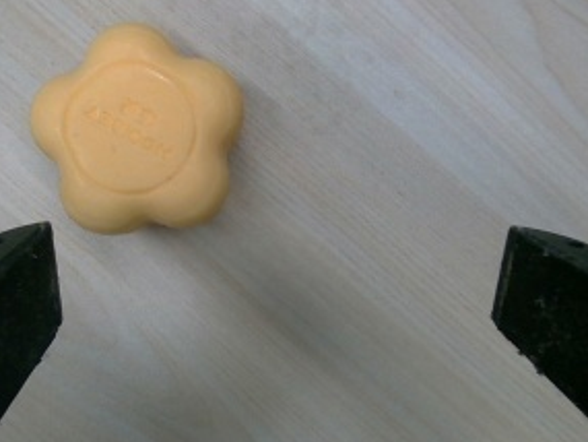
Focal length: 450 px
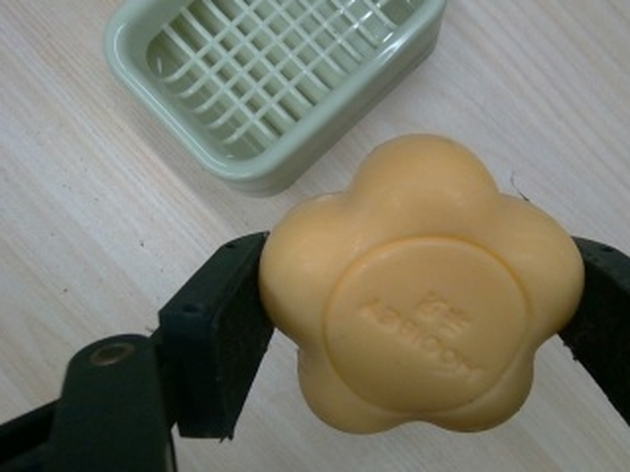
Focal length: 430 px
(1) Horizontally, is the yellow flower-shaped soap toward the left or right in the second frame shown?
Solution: right
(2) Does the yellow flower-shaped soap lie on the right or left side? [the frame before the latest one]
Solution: left
